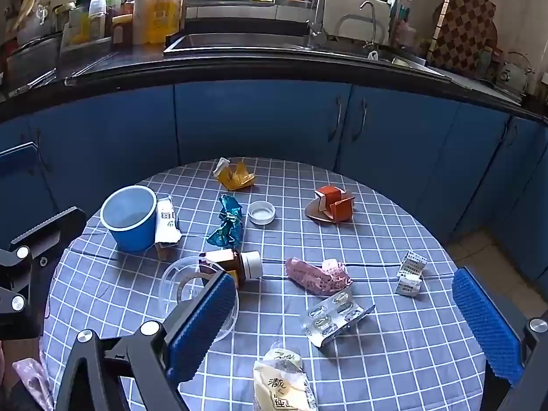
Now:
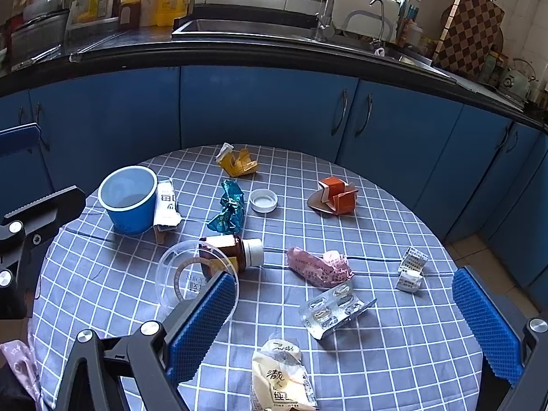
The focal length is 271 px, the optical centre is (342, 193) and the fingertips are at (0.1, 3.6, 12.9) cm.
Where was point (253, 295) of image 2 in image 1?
[254, 306]
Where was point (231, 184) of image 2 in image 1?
[229, 198]
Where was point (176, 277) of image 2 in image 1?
[178, 292]
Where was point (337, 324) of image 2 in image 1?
[337, 331]
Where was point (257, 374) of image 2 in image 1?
[259, 382]
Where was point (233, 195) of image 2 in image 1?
[231, 209]
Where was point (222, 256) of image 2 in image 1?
[222, 270]
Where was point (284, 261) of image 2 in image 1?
[284, 271]
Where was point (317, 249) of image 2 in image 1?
[315, 258]
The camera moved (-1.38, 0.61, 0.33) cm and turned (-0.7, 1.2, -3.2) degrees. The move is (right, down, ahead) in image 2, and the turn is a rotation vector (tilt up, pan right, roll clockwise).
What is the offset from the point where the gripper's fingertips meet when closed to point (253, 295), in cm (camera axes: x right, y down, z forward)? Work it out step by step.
In image 1: (254, 306)
Lens distortion: too large to triangulate
Depth ≈ 26.4 cm
Right of the camera ≈ -9.5 cm
Down from the camera ≈ 10.9 cm
Offset = (right, down, depth) - fingertips = (-9.5, 10.9, 26.4) - (0.1, 3.6, 12.9) = (-9.6, 7.3, 13.5) cm
Between the fingers? no
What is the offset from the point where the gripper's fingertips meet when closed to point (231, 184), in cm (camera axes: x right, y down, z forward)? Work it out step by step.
In image 1: (229, 198)
Lens distortion: small
With the camera's turn undone = (229, 198) rotated by (0.7, -1.2, 3.2) degrees = (222, 188)
Disparity in x = 222 - 231 = -9 px, too small to triangulate
Depth ≈ 33.7 cm
Right of the camera ≈ -14.5 cm
Down from the camera ≈ -1.2 cm
Offset = (right, down, depth) - fingertips = (-14.5, -1.2, 33.7) - (0.1, 3.6, 12.9) = (-14.6, -4.8, 20.8) cm
Between the fingers? no
